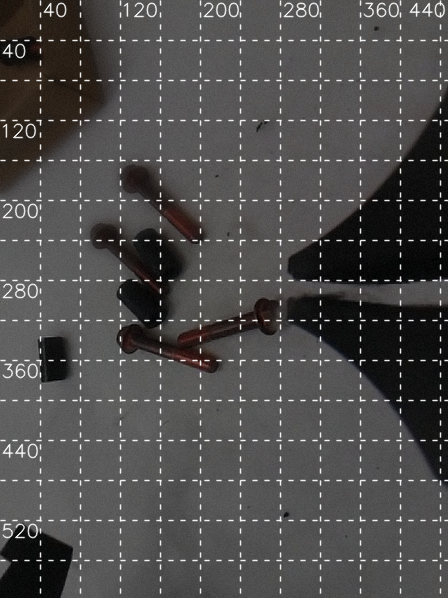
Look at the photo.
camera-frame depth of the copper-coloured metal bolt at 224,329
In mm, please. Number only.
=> 258
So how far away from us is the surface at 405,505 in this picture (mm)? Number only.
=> 210
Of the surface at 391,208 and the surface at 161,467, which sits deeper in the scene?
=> surface at 161,467
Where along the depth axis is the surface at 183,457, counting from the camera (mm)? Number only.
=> 287
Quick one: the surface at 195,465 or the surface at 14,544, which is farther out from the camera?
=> surface at 195,465
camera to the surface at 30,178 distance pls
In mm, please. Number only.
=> 390
